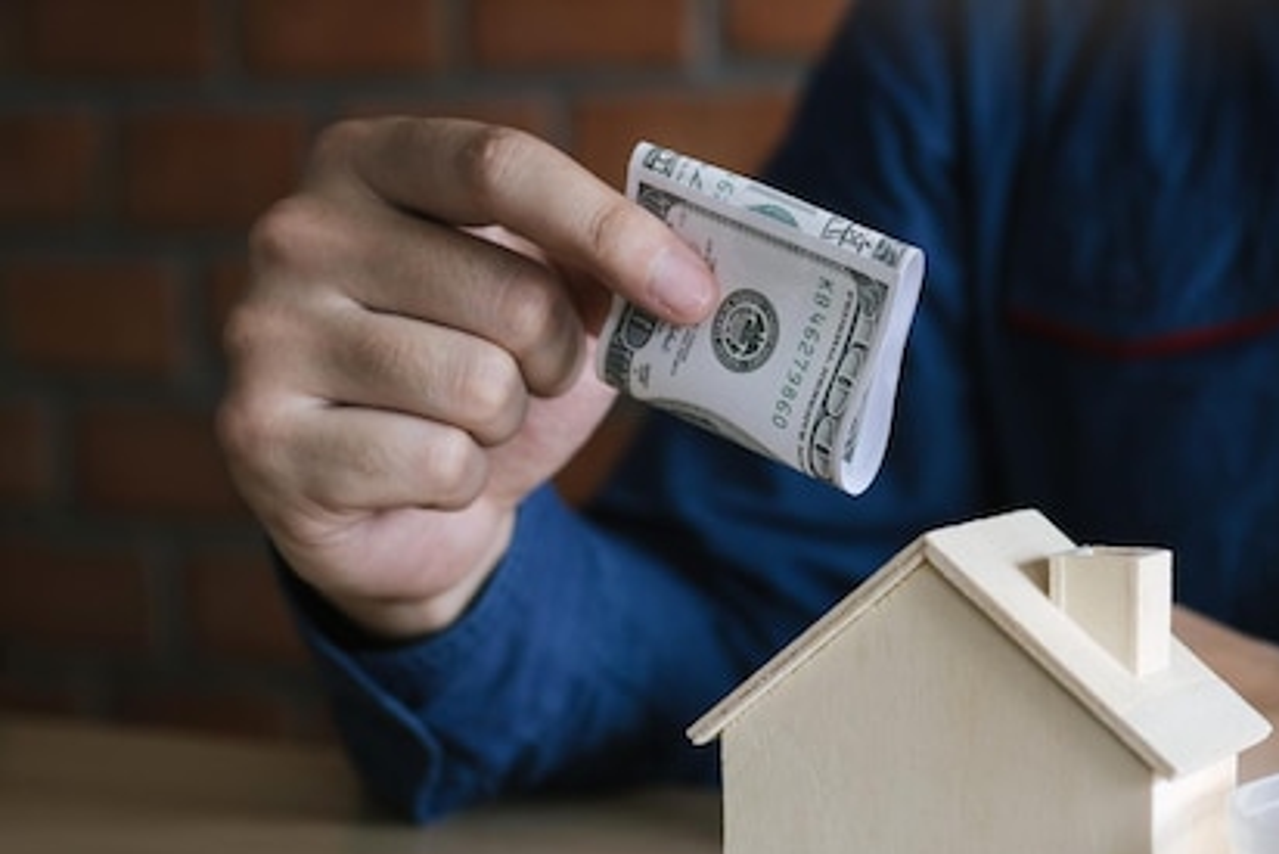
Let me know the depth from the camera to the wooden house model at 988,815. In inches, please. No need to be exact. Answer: 26
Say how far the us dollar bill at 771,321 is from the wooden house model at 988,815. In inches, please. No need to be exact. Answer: 5
